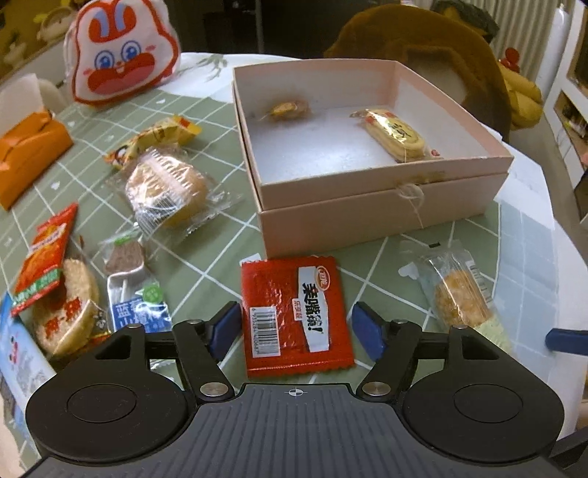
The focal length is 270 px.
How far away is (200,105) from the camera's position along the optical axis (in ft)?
1.046

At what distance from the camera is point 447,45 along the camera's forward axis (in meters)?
0.443

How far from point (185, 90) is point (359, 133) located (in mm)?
281

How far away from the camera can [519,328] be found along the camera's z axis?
0.149m

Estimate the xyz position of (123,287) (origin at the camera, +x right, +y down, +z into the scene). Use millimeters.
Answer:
(-119, 30, 163)

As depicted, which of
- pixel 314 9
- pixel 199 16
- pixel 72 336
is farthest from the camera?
pixel 199 16

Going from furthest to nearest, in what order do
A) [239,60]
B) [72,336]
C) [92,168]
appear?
[239,60]
[92,168]
[72,336]

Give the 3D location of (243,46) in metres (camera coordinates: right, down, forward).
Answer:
(-0.431, -1.656, 1.847)

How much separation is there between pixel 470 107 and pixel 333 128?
405 mm

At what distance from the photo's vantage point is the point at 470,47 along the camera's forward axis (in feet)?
1.369

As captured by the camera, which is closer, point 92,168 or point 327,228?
point 327,228

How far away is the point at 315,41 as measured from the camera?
165.2 centimetres

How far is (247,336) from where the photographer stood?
146 mm

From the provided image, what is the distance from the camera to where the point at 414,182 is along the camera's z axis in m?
0.152

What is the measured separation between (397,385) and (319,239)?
4.73 inches

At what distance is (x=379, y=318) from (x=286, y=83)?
10.11 inches

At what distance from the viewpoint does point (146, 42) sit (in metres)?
0.312

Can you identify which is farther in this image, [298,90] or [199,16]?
[199,16]

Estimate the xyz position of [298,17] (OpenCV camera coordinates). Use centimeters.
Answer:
(2.8, -168.5, 153.4)

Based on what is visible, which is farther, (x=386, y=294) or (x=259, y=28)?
(x=259, y=28)

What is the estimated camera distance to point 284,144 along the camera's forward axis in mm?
258

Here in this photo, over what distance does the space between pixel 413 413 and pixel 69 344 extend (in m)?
0.196
